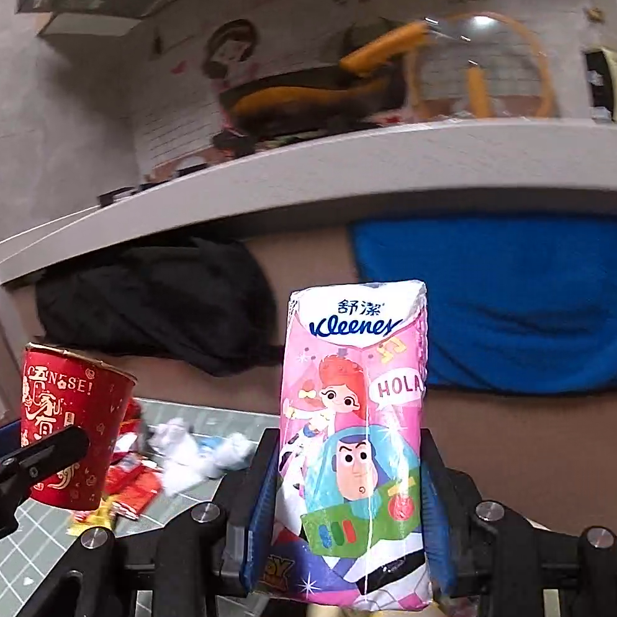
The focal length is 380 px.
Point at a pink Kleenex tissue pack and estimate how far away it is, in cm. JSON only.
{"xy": [346, 532], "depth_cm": 9.2}
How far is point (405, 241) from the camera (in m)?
0.323
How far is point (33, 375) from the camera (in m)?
0.145
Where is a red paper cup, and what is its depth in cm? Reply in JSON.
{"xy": [67, 389], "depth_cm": 15.2}
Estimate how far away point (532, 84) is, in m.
0.613
